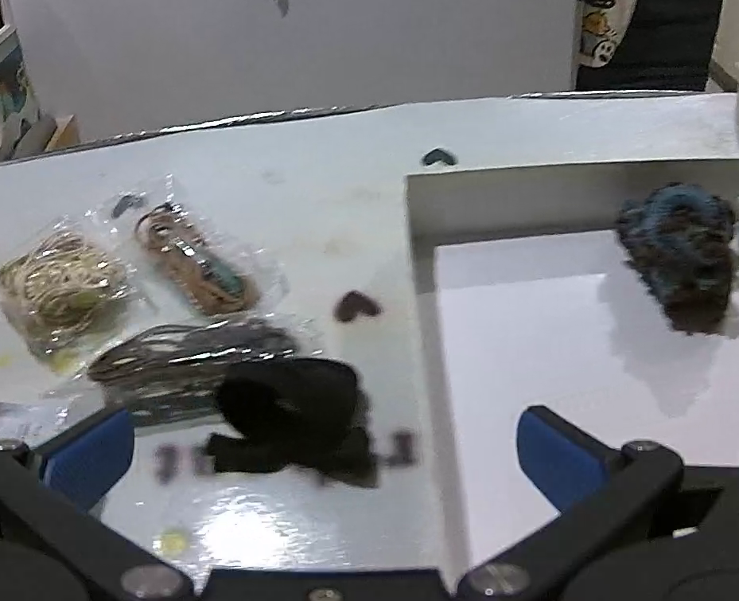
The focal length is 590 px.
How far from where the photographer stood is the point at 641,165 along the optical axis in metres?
0.367

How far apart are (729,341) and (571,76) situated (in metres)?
1.016

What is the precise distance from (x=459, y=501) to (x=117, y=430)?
0.633 feet

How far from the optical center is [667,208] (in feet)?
1.100

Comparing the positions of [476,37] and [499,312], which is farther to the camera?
[476,37]

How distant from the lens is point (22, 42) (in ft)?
3.241

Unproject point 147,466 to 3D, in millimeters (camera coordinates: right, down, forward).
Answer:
(-116, 90, 291)

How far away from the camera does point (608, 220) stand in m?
0.394

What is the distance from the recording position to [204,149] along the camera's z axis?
51.1 centimetres

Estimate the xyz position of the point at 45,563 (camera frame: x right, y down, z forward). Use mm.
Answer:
(-35, 30, 53)

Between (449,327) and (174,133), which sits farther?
(174,133)

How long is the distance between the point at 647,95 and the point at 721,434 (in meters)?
0.395

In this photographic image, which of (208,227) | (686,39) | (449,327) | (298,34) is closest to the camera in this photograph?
(449,327)

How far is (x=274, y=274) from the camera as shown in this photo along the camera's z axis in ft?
1.277

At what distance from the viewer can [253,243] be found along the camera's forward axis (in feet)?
1.348

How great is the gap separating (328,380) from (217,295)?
0.374 ft

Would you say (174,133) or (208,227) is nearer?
(208,227)

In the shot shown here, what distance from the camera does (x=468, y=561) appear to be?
0.247m

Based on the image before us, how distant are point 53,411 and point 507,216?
0.316 metres

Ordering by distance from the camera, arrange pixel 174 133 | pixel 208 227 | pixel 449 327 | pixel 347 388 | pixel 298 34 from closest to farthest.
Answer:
pixel 347 388
pixel 449 327
pixel 208 227
pixel 174 133
pixel 298 34

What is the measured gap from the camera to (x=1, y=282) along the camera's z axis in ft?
1.150

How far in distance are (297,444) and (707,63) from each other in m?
1.424

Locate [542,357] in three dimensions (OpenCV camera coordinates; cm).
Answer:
(9.8, 3.3, 32.4)
